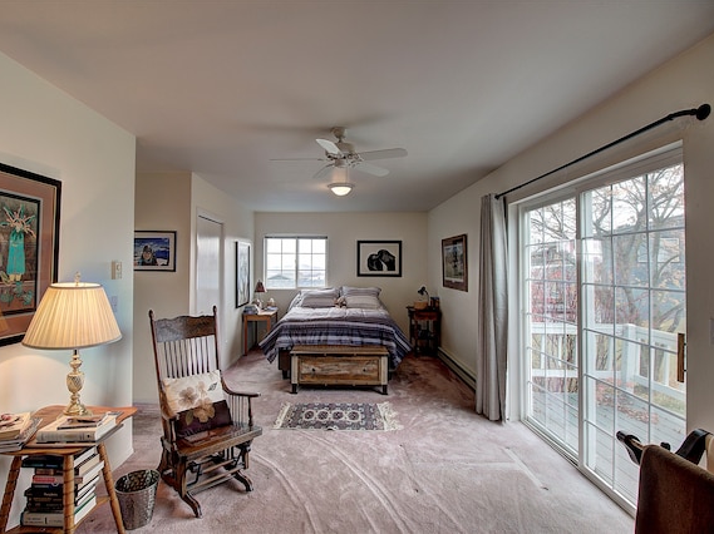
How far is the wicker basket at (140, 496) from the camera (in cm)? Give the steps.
Edge pixels: (137, 469), (137, 528)
Actual size ≈ 32.4 cm
Size in pixels = 528 − 469 = 59 px
Focal length ≈ 350 px
Depth = focal length × actual size ÷ size in pixels = 350 × 32.4 ÷ 59 = 192.2 cm
